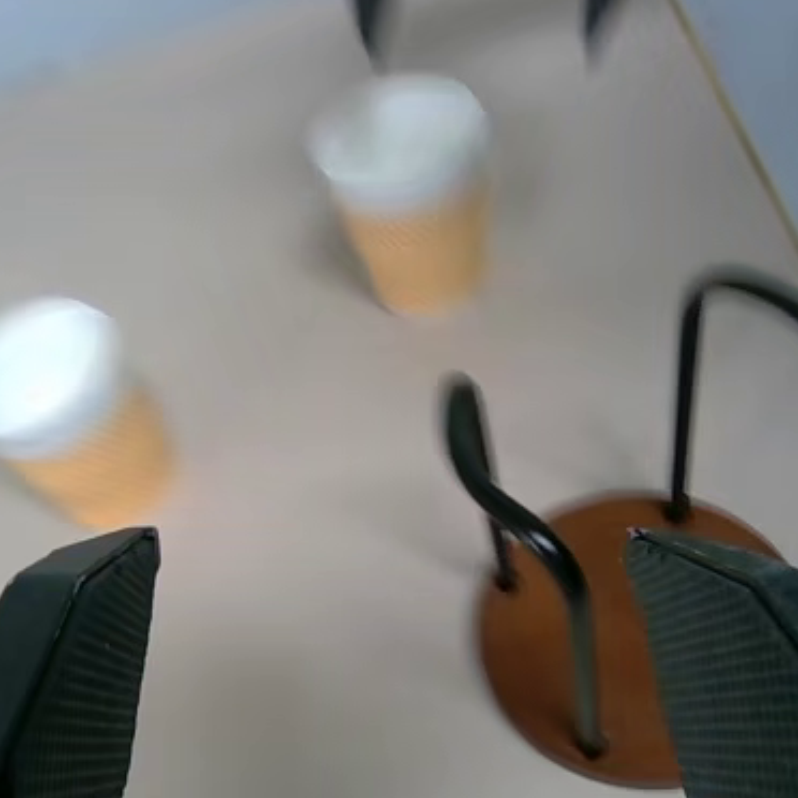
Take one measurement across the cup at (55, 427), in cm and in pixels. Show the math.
Physical span ≈ 6.9 cm
Opposite edges: (19, 475), (120, 341)
Span in the image = √((120 − 19)² + (475 − 341)²) = 168 px
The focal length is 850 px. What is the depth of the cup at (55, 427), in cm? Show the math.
Distance from the camera = focal length × physical span / span in the image = 850 × 6.9 / 168 = 34.9 cm
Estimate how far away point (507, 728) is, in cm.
28.3
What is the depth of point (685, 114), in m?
0.416
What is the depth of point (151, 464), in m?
0.381
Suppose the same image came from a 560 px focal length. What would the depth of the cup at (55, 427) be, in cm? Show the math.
Distance from the camera = focal length × physical span / span in the image = 560 × 6.9 / 168 = 23.0 cm
